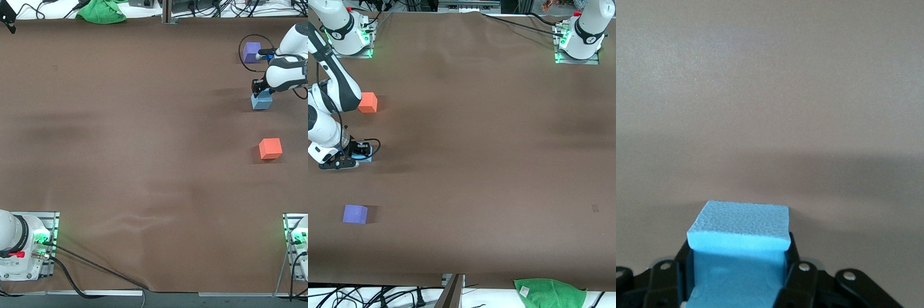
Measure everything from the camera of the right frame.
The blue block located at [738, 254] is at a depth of 5 inches.
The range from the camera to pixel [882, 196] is 7 inches.
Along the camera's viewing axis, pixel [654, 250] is 8 inches out.
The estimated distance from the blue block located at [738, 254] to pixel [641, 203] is 4 inches.
